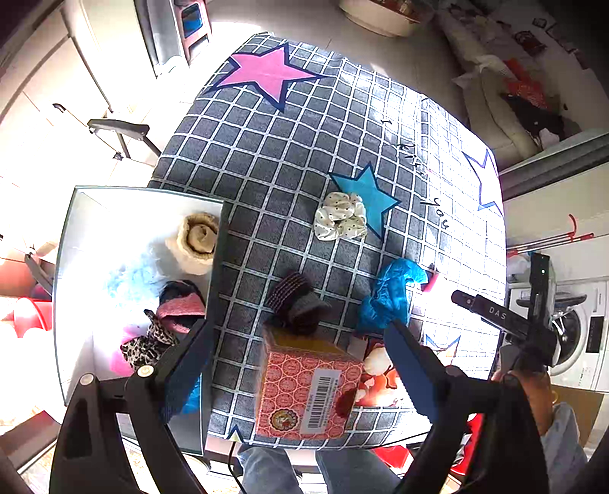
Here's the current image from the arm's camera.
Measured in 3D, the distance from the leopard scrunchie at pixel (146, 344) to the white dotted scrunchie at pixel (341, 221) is 30.6 cm.
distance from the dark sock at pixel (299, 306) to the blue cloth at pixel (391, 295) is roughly 14.9 cm
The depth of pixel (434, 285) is 34.6 cm.
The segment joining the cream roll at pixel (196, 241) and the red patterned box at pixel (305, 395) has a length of 18.2 cm.
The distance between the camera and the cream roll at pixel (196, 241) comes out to 23.0 cm.
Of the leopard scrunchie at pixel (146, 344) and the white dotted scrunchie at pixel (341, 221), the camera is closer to the leopard scrunchie.
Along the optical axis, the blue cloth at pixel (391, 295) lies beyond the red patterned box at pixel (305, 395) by 16.8 cm.
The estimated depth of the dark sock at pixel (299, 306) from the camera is 26.8 cm.
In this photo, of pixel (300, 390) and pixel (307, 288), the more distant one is pixel (307, 288).
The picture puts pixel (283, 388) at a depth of 15.7 cm.
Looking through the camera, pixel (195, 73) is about 89.9 cm away.
